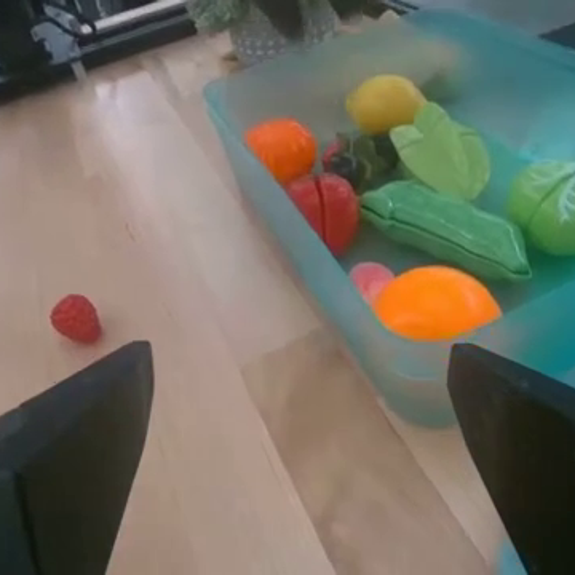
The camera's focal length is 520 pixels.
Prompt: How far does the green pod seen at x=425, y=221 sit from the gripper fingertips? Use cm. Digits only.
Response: 18.3

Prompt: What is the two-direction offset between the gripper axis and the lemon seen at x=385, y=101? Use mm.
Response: right: 74; up: 49

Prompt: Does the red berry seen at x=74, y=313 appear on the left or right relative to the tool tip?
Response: left

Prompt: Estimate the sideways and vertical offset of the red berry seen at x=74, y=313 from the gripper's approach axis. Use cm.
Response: left: 11.1; down: 5.8

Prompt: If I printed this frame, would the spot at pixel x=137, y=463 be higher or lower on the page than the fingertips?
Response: lower

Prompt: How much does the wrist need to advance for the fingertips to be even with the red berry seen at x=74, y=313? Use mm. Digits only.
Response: 160

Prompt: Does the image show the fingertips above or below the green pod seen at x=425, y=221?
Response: below

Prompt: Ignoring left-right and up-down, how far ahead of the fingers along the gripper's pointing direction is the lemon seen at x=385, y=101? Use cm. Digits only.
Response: 27.1

